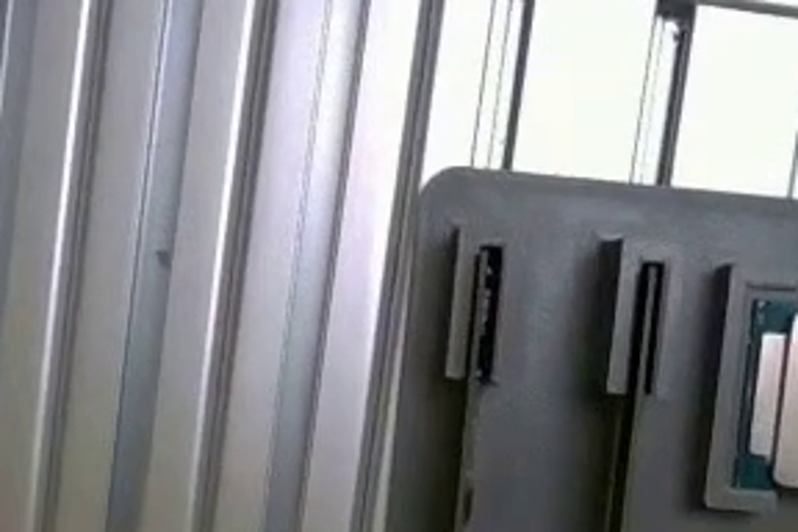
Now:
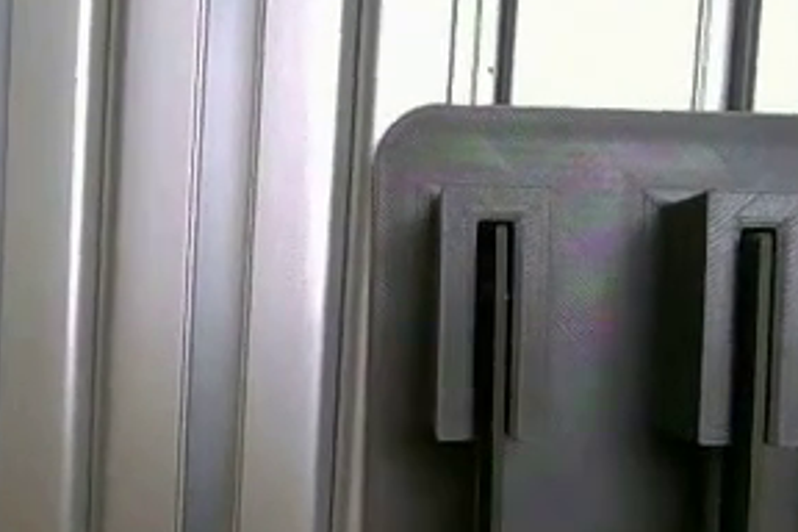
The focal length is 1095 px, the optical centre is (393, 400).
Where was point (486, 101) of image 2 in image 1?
[496, 164]
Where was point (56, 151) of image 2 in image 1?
[215, 179]
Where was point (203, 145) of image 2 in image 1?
[309, 181]
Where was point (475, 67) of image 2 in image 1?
[489, 143]
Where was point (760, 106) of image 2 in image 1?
[674, 181]
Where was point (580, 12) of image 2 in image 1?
[560, 112]
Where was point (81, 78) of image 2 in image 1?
[234, 133]
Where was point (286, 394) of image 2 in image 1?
[352, 347]
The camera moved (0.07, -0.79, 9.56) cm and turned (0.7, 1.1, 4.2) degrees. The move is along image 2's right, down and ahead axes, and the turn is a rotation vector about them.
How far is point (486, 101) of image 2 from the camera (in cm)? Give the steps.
Same point in image 1: (496, 164)
Lens distortion: small
With the camera's turn undone = (496, 164) rotated by (-0.7, -1.1, -4.2) degrees = (458, 172)
Disparity in y = 172 - 101 = 71 px
Pixels from centre = 172 - 400 = -228 px
Depth = (focal length * move down - pixels from centre * move ahead) / disparity = (1095 * (-0.79) - (-228) * 9.56) / 71 = (-865.05 - (-2179.68)) / 71 = 1314.63 / 71 = 18.5 cm
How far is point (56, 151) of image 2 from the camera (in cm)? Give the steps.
Same point in image 1: (215, 179)
Lens distortion: small
With the camera's turn undone = (215, 179) rotated by (-0.7, -1.1, -4.2) degrees = (179, 207)
Disparity in x = 179 - 56 = 123 px
Pixels from centre = 179 - 393 = -214 px
Depth = (focal length * move right - pixels from centre * move ahead) / disparity = (1095 * 0.07 - (-214) * 9.56) / 123 = (76.65 - (-2045.84)) / 123 = 2122.49 / 123 = 17.3 cm
